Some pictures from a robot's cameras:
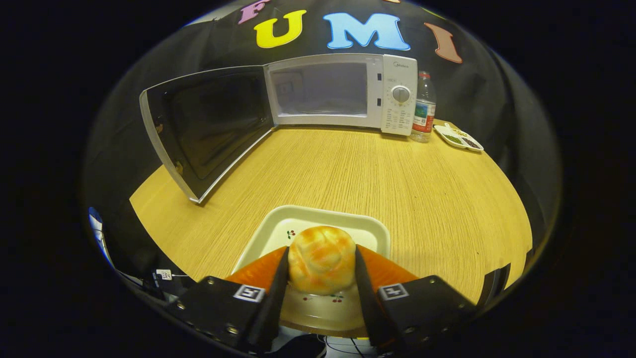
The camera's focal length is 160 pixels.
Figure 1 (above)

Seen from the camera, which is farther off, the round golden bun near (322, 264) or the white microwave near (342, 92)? The white microwave.
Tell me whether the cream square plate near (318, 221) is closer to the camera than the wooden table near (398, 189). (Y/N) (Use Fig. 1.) Y.
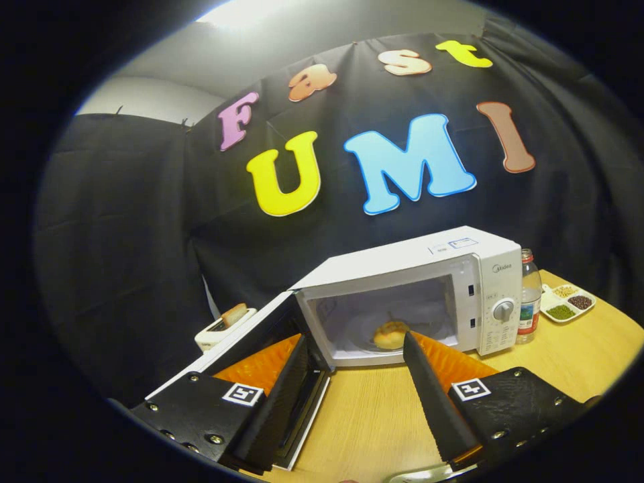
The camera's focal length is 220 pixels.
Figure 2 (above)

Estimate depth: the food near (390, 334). 37.8cm.
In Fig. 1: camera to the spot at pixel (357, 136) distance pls 38.7cm.
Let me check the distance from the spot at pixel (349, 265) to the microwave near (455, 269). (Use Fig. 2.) 20.6cm.
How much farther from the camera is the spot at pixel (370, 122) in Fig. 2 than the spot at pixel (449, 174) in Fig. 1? 35.7cm.
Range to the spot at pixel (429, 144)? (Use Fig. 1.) 34.1cm.
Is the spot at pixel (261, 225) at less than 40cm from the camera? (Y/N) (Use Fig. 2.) N.
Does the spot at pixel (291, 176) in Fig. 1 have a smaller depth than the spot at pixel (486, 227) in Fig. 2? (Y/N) Y.
